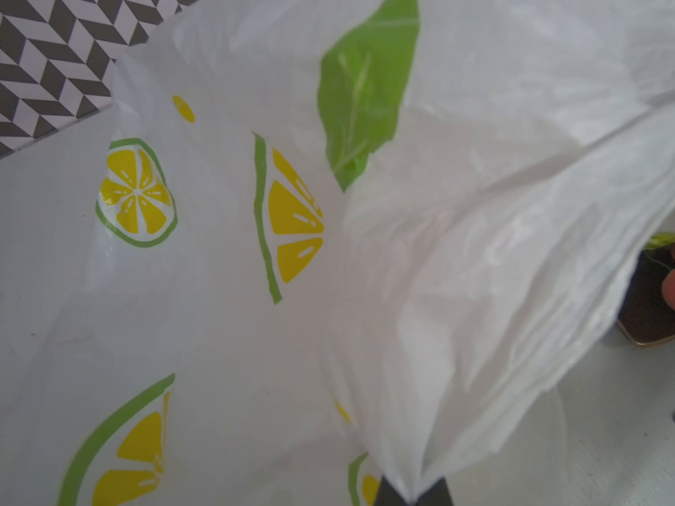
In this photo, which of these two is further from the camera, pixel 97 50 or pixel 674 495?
pixel 97 50

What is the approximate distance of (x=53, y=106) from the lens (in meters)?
0.433

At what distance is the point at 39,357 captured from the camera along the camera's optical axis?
30.2 centimetres

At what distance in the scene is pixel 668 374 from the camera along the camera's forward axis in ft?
0.641

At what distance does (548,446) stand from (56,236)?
0.468 m

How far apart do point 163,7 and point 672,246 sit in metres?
0.578

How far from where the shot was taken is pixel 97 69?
430 millimetres

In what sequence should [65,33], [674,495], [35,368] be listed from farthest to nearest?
1. [65,33]
2. [35,368]
3. [674,495]

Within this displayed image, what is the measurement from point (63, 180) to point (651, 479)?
0.591m

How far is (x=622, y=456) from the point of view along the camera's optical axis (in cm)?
18.6

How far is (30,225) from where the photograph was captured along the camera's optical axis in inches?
14.26

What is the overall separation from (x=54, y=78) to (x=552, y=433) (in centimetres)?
60.8

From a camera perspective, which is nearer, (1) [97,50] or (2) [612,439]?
(2) [612,439]

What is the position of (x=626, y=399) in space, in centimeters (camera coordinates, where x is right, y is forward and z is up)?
(22.1, 19.8, -10.5)

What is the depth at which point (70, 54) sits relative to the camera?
41.3cm

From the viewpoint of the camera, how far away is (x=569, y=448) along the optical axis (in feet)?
0.644

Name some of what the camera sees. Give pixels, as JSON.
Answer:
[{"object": "bag", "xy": [479, 255]}]

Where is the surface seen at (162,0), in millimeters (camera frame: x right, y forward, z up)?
(-200, 415, 280)
